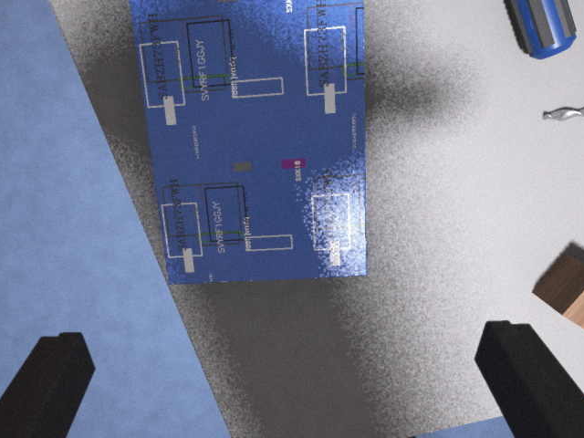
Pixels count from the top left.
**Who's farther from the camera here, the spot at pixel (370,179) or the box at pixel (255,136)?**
spot at pixel (370,179)

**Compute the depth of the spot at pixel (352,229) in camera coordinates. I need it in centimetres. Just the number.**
20

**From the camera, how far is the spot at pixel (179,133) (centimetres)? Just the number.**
19

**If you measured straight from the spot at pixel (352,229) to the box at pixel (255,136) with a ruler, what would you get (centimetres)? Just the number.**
6

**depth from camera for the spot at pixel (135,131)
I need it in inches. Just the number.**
8

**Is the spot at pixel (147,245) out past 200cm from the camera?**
No

